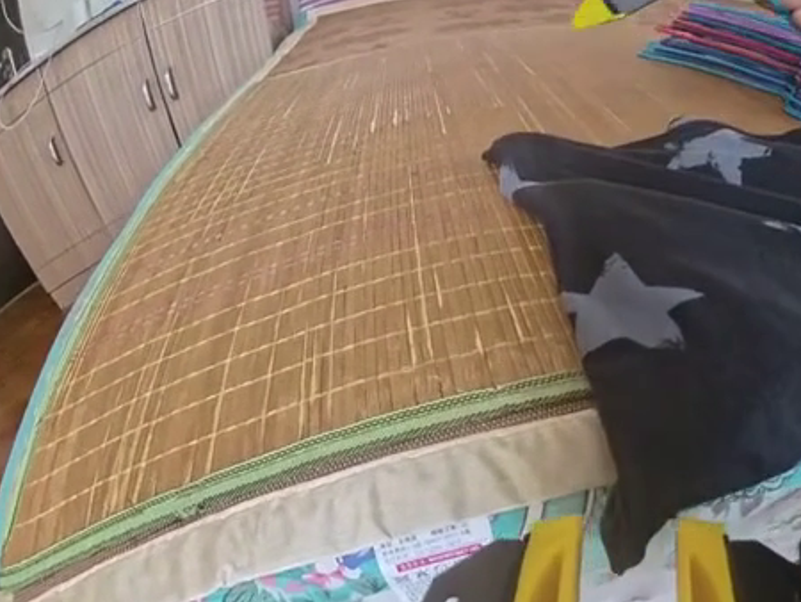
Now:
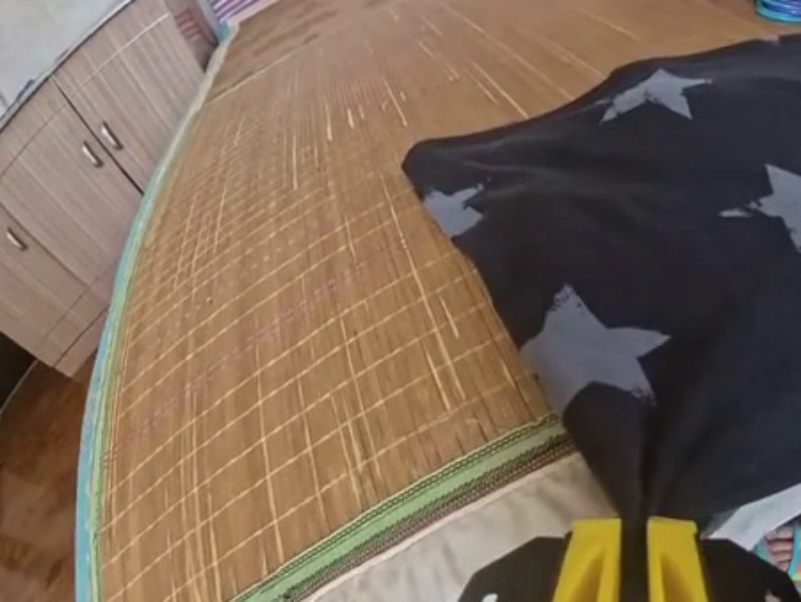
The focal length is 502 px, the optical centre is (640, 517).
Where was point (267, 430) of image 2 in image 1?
[234, 353]
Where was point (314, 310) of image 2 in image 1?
[312, 262]
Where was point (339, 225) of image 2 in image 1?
[358, 199]
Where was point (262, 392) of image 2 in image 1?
[241, 321]
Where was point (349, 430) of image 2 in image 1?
[313, 365]
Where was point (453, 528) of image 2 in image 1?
[385, 470]
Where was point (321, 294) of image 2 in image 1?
[323, 250]
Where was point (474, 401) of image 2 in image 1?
[440, 361]
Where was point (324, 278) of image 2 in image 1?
[331, 238]
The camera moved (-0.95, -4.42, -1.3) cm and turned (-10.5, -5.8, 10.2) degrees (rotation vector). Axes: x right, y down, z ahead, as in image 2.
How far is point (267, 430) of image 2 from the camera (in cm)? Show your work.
Match in image 1: (234, 353)
Lens distortion: too large to triangulate
Estimated depth ≈ 24.6 cm
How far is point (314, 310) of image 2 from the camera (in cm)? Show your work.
Match in image 1: (312, 262)
Lens distortion: too large to triangulate
Estimated depth ≈ 27.3 cm
